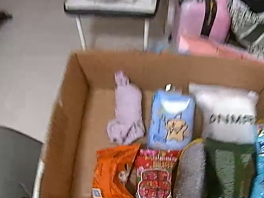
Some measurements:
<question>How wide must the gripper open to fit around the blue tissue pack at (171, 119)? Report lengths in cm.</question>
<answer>7.3</answer>
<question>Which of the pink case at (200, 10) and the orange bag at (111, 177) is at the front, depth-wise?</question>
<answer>orange bag</answer>
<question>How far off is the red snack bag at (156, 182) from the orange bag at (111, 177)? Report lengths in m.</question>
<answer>0.067</answer>
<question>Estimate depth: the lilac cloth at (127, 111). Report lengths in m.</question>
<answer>0.384</answer>
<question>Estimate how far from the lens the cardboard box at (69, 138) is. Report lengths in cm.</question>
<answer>36.9</answer>
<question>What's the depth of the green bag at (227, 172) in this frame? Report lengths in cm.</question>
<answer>31.9</answer>
